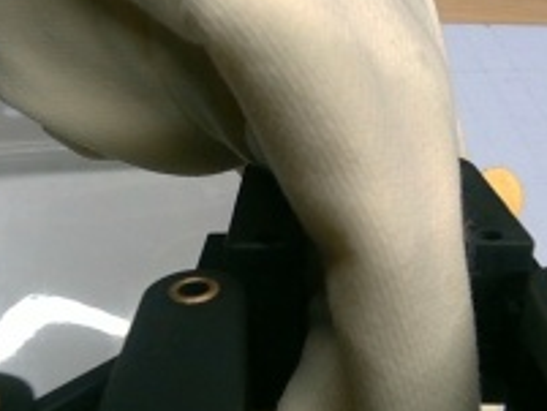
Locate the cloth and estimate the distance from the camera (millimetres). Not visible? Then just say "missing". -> (360, 159), 72 millimeters
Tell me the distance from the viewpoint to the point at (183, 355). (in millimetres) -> About 66 millimeters.
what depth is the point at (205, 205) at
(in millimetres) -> About 306 millimeters.
